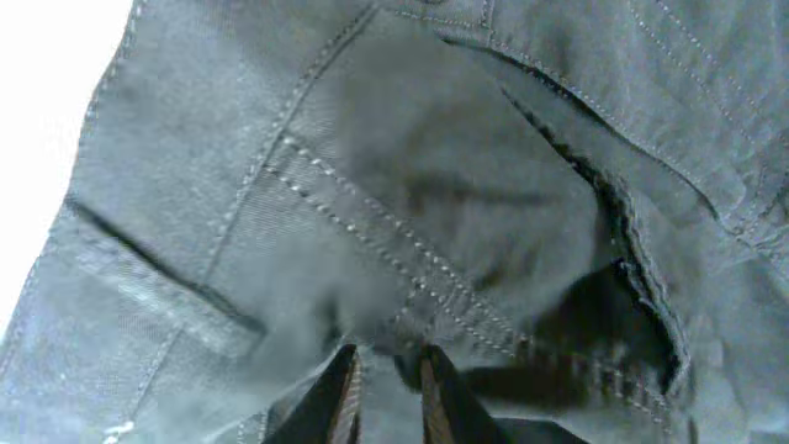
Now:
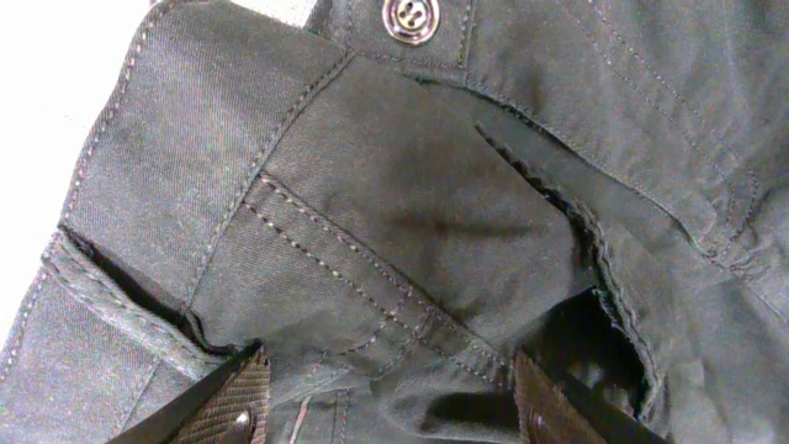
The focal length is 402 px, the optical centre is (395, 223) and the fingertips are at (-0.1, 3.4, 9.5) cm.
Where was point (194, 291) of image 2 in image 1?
[212, 263]
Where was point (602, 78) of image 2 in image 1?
[633, 39]
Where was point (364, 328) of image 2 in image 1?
[394, 297]
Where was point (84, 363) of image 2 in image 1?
[95, 339]
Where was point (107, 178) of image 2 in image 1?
[113, 141]
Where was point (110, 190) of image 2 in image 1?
[117, 155]
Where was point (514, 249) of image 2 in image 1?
[537, 218]
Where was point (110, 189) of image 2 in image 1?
[117, 153]
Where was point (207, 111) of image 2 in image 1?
[223, 66]
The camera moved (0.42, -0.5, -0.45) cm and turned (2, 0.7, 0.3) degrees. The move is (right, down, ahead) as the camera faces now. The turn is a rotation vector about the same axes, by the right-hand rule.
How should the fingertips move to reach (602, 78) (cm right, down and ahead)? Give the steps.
Match in image 1: (633, 39)
Lens distortion: small
With the camera's turn undone = (633, 39) rotated by (-2, -0.7, -0.3) degrees = (622, 56)
Disparity in y = 56 - 78 = -22 px
Pixels from centre = 56 - 223 = -167 px
Depth = (focal length * move down - pixels from centre * move ahead) / disparity = (402 * (-0.5) - (-167) * (-0.45)) / (-22) = (-201 - 75.15) / (-22) = -276.15 / (-22) = 12.6 cm
Right of the camera = (x - centre x) * depth / focal length = (602 - 395) * 12.6 / 402 = 6.5 cm
Down from the camera = (y - centre y) * depth / focal length = (78 - 223) * 12.6 / 402 = -4.5 cm
Offset = (right, down, depth) - fingertips = (6.5, -4.5, 12.6) - (-0.1, 3.4, 9.5) = (6.6, -7.9, 3.1) cm
Is that point where the fingertips would close? no
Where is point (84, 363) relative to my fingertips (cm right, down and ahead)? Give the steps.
Match in image 1: (95, 339)
Lens distortion: small
With the camera's turn undone = (95, 339) rotated by (-2, -0.7, -0.3) degrees = (85, 357)
Disparity in y = 357 - 363 = -6 px, too small to triangulate
Depth by eye ≈ 9.5 cm
Right of the camera ≈ -7.5 cm
Down from the camera ≈ 3.4 cm
Offset = (right, down, depth) - fingertips = (-7.5, 3.4, 9.5) - (-0.1, 3.4, 9.5) = (-7.4, 0.0, 0.0) cm
Is that point where the fingertips would close? no
